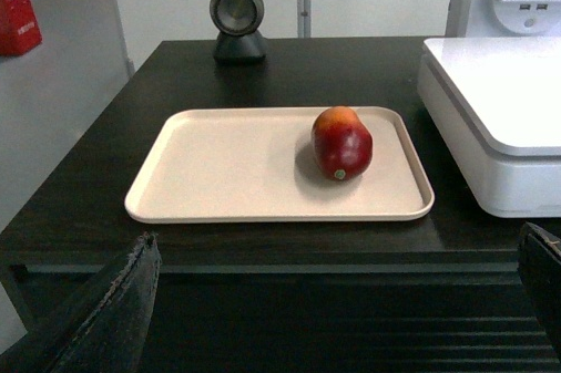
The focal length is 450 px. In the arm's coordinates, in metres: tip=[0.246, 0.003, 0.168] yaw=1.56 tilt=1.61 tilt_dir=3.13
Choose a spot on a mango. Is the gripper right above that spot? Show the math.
Mango: pixel (342, 144)
Spot straight below the gripper: below the picture
Offset right in the picture ≈ 0.038 m
Offset up in the picture ≈ 0.311 m
Picture right, in the arm's axes = (cos(yaw), sin(yaw)) = (cos(1.56), sin(1.56)) = (0.011, 1.000)
Picture up, in the arm's axes = (-sin(yaw), cos(yaw)) = (-1.000, 0.011)
Move = offset right × picture right + offset up × picture up = 0.038 × (0.011, 1.000) + 0.311 × (-1.000, 0.011) = (-0.311, 0.041) m
New position = tip + move = (0.246, 0.003) + (-0.311, 0.041) = (-0.065, 0.044) m
Length of the move = √((-0.311)² + 0.041²) = 0.314 m
Lined up (within 0.02 m)? 0.314 ≥ 0.02, so no
